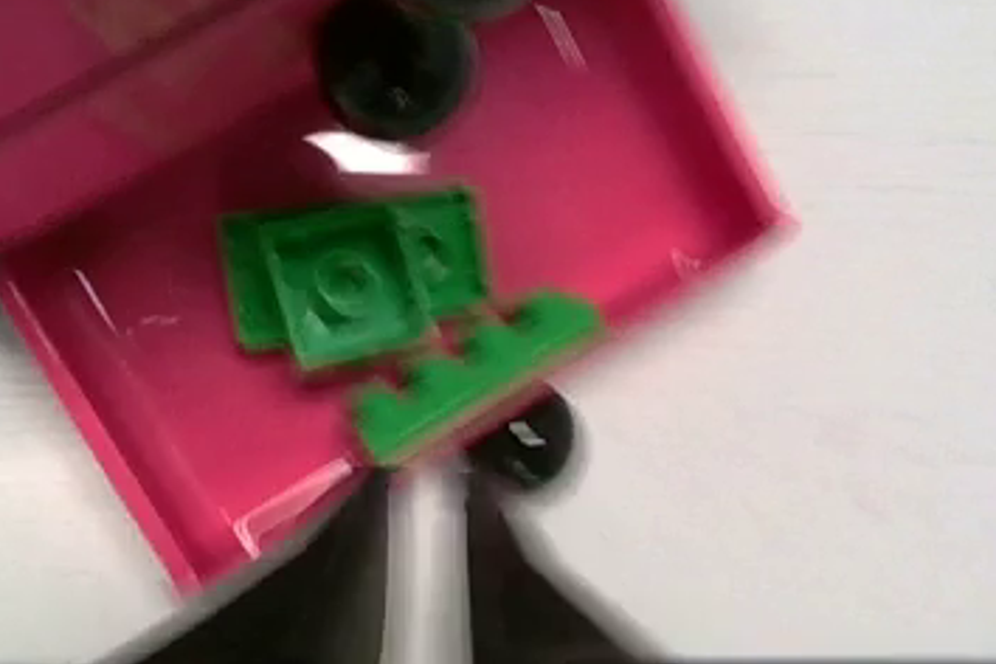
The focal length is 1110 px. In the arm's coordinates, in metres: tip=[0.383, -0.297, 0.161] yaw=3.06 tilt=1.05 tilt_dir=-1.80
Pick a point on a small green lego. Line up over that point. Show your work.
Small green lego: at (339, 263)
Going straight down, the gripper lands at: (313, 513)
Gap right in the image ≈ -0.001 m
Gap up in the image ≈ 0.056 m
Image right, in the arm's axes = (cos(yaw), sin(yaw)) = (cos(3.06), sin(3.06)) = (-0.997, 0.082)
Image up, in the arm's axes = (-sin(yaw), cos(yaw)) = (-0.082, -0.997)
Move = gap right * image right + gap up * image up = -0.001 * (-0.997, 0.082) + 0.056 * (-0.082, -0.997) = (-0.004, -0.056) m
New position = tip + move = (0.383, -0.297) + (-0.004, -0.056) = (0.379, -0.353) m
Distance to move = sqrt((-0.004)^2 + (-0.056)^2) = 0.056 m
Lined up before moving (within 0.02 m)? 0.056 >= 0.02, so no
